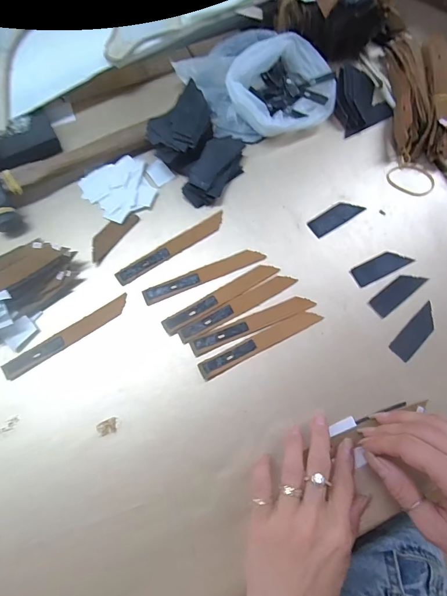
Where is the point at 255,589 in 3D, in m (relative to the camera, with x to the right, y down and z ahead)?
(0.023, 0.207, 0.263)

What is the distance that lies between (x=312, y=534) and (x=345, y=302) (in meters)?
0.204

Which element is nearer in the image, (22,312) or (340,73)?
(22,312)

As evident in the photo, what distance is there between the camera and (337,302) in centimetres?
36.8

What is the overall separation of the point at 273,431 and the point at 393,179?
0.302 metres

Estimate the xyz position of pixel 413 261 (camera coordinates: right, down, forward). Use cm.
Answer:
(19.6, -3.8, 38.3)

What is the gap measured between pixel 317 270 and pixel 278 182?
109mm

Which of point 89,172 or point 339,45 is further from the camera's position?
point 339,45

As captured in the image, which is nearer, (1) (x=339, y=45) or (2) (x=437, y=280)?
(2) (x=437, y=280)

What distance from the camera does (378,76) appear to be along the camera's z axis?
0.455 m

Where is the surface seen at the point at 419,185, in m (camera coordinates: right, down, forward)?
(0.217, -0.125, 0.410)

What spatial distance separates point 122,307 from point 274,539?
0.232 metres

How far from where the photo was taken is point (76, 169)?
39.1 cm

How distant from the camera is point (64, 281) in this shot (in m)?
0.351

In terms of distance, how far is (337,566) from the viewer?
0.258 metres

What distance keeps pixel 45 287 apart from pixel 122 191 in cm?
12.6

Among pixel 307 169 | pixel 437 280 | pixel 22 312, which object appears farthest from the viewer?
pixel 307 169

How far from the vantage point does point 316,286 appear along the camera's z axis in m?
0.371

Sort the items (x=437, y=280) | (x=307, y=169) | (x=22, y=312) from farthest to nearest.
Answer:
(x=307, y=169) → (x=437, y=280) → (x=22, y=312)

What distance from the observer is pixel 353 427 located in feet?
1.090

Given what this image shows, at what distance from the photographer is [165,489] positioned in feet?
1.015

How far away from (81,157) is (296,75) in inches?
10.54

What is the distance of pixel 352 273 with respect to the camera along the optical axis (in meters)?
0.379
